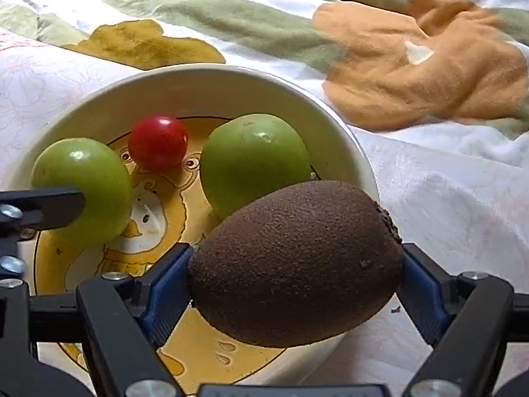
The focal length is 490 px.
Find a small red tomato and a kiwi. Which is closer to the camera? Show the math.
Small red tomato: pixel (156, 138), depth ~ 25.0 cm
Kiwi: pixel (307, 261), depth ~ 11.6 cm
Comparison: 11.6 < 25.0
Answer: kiwi
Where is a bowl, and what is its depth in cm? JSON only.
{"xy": [203, 97], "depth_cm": 27.9}
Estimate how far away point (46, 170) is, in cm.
21.2
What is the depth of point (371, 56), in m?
0.563
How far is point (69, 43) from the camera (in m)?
0.668
